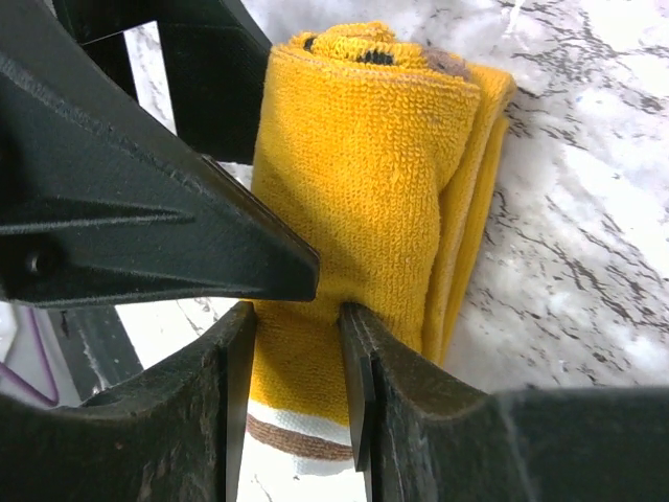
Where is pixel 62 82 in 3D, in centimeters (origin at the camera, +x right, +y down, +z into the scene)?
(-5.3, -3.3, 8.6)

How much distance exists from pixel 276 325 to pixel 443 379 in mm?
67

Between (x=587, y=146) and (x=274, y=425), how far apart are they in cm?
12.1

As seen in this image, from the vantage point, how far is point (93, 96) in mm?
90

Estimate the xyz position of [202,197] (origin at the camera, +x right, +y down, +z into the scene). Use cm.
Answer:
(-3.0, -1.2, 10.2)

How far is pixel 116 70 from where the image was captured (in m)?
0.159

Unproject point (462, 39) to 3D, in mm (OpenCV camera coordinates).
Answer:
(40, -67, 143)

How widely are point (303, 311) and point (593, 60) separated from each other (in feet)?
0.344

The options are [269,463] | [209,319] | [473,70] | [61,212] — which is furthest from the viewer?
[209,319]

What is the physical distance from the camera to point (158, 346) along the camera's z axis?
0.973 feet

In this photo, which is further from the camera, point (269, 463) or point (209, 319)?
point (209, 319)

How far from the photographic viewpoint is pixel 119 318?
335 mm

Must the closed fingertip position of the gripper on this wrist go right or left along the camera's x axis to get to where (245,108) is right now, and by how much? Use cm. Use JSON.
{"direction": "left", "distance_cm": 2.1}

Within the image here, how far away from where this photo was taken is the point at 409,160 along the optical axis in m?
0.111

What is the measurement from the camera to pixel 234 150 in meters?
0.175

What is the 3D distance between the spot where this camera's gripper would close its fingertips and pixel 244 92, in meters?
0.080

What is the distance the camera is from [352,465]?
147 millimetres

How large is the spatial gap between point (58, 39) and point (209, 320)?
0.606 ft

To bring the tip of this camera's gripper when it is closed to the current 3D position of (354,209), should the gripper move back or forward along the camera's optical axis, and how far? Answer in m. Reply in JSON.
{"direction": "back", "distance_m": 0.031}

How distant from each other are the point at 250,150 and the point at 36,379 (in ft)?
1.566

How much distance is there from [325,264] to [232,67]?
0.081m

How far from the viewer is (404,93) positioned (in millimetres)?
104

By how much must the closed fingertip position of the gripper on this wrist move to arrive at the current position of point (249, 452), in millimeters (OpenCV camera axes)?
(-34, 87, 89)

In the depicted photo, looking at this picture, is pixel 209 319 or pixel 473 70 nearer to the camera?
pixel 473 70

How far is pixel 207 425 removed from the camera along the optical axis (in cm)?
8.5

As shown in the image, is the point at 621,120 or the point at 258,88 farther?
the point at 258,88

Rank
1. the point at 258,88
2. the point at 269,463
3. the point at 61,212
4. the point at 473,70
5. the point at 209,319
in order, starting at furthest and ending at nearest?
the point at 209,319
the point at 269,463
the point at 258,88
the point at 473,70
the point at 61,212
